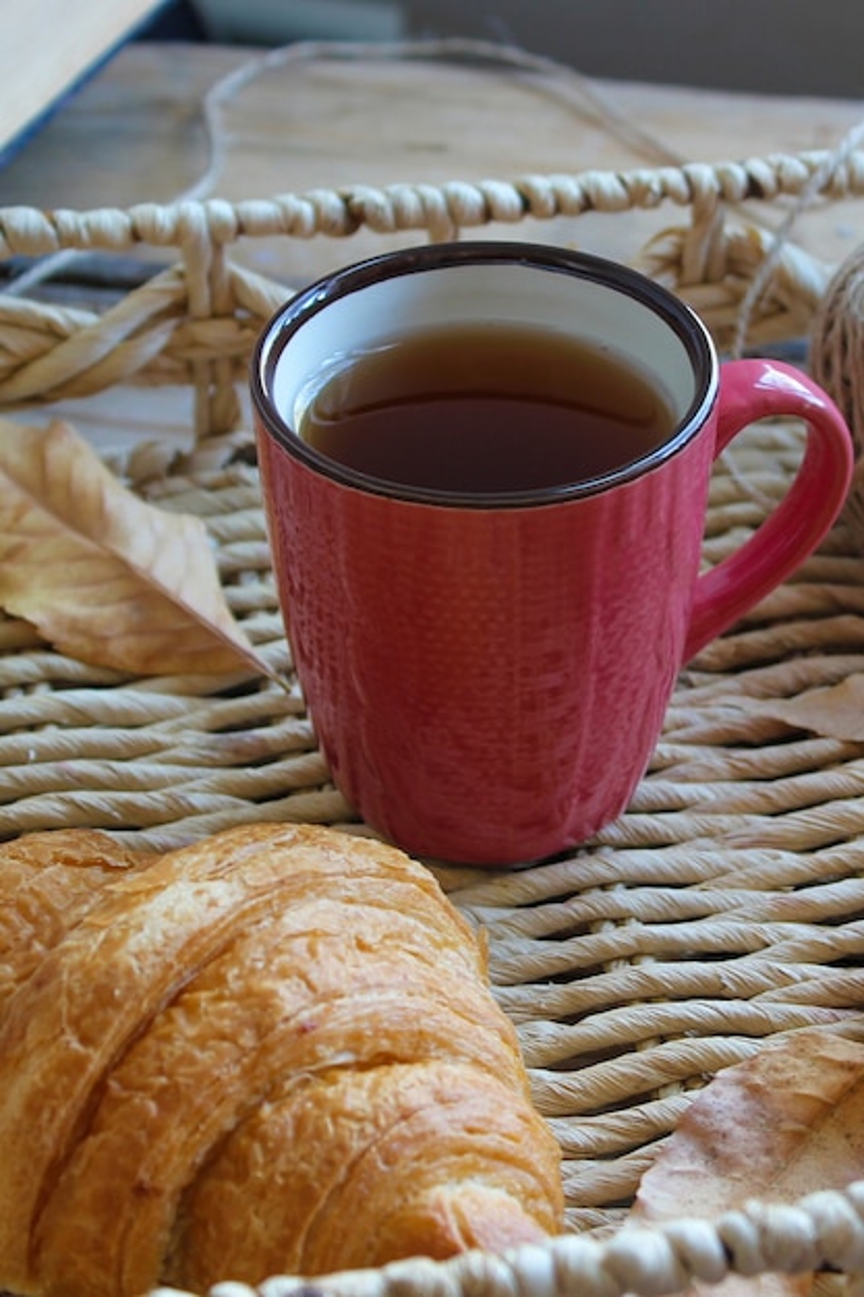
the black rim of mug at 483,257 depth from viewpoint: 49.3 cm.
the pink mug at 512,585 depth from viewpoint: 44.7 cm.
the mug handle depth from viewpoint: 49.5 cm.
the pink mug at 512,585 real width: 9.0 cm.
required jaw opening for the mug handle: 2.6 cm.
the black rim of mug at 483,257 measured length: 8.7 cm.
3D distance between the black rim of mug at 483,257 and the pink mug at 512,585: 7.9 cm.
